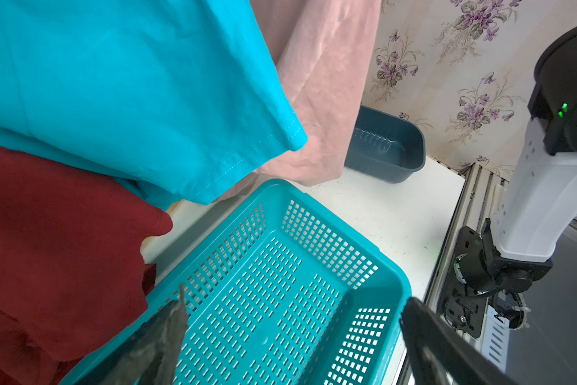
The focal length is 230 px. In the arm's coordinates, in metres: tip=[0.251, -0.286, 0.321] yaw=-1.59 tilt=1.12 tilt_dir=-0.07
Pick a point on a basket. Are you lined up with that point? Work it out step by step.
Basket: at (297, 296)
Spot straight below the gripper: (271, 349)
Gap right in the picture ≈ 0.040 m
Gap up in the picture ≈ 0.070 m
Picture right, in the arm's axes = (cos(yaw), sin(yaw)) = (cos(-1.59), sin(-1.59)) = (-0.019, -1.000)
Picture up, in the arm's axes = (-sin(yaw), cos(yaw)) = (1.000, -0.019)
Move = gap right * picture right + gap up * picture up = 0.040 * (-0.019, -1.000) + 0.070 * (1.000, -0.019) = (0.069, -0.041) m
New position = tip + move = (0.251, -0.286) + (0.069, -0.041) = (0.320, -0.327) m
Distance to move = sqrt(0.069^2 + (-0.041)^2) = 0.080 m
Lined up (within 0.02 m)? 0.080 >= 0.02, so no
